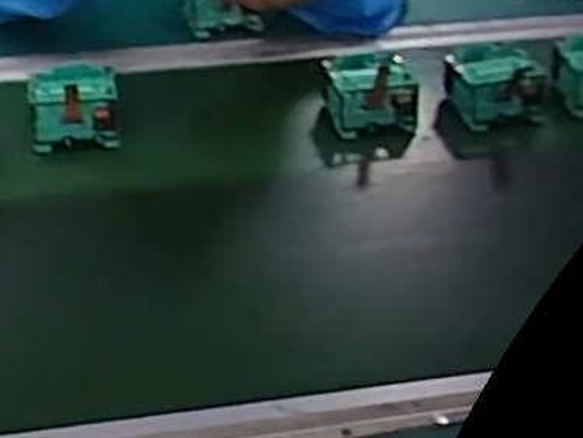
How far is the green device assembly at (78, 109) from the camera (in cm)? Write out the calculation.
Endpoints: (26, 97), (118, 97)
True size ≈ 8.0 cm
Apparent size = 118 - 26 = 92 px
Focal length ≈ 900 px
Distance = focal length × true size / apparent size = 900 × 8.0 / 92 = 78.3 cm
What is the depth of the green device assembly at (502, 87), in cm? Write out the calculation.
Endpoints: (444, 82), (547, 82)
True size ≈ 9.3 cm
Apparent size = 547 - 444 = 103 px
Distance = focal length × true size / apparent size = 900 × 9.3 / 103 = 81.3 cm
